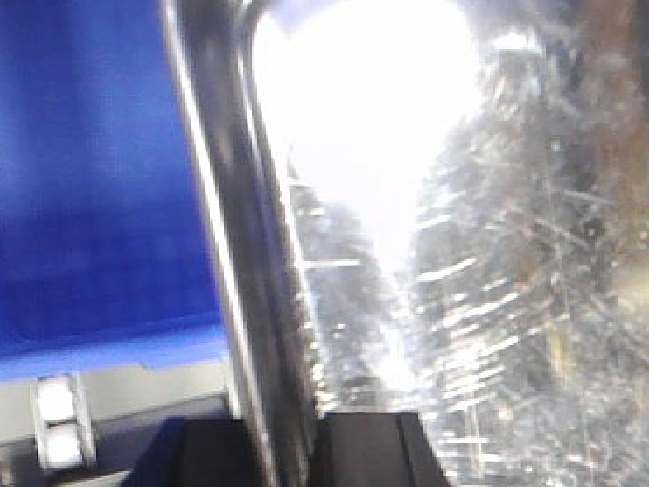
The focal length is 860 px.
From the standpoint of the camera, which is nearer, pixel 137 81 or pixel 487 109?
pixel 487 109

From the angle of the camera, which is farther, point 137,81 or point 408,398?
point 137,81

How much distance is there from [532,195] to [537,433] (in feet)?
0.143

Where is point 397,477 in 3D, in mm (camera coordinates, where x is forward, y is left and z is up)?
(97, -8, -26)

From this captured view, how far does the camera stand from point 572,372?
0.163 metres

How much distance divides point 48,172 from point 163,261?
112mm

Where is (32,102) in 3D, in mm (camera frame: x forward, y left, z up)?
(660, 227, 109)

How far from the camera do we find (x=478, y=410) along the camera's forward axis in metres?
0.158

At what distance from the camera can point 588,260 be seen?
0.544 feet

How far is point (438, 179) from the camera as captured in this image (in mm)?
161

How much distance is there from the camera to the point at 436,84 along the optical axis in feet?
0.528

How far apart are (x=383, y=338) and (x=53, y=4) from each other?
23.84 inches

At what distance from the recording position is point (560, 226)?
0.165 meters

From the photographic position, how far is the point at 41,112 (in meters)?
0.660

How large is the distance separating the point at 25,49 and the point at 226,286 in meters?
0.594

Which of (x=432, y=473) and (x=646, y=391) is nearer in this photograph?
(x=432, y=473)

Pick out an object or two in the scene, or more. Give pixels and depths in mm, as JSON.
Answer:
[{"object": "tray", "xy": [51, 105], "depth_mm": 662}]

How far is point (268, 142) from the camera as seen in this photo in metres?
0.154
